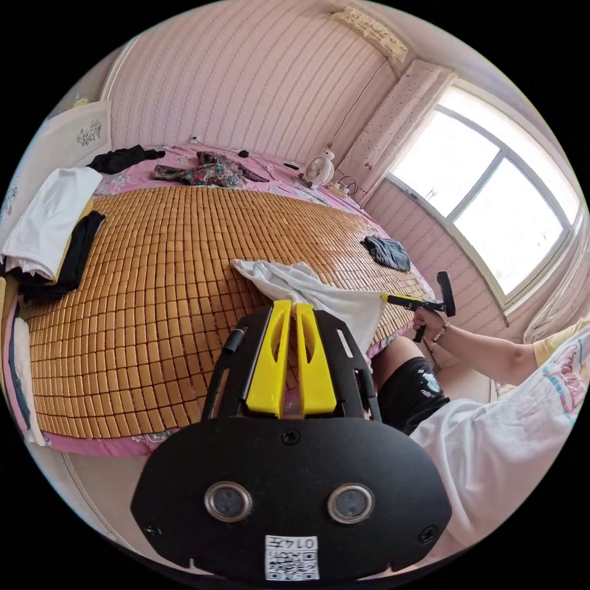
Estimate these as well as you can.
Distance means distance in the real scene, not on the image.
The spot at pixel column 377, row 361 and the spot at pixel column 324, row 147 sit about 2.641 metres from each other.
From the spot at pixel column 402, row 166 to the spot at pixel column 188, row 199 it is 2.611 metres.
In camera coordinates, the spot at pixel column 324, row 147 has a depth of 1.814 metres.
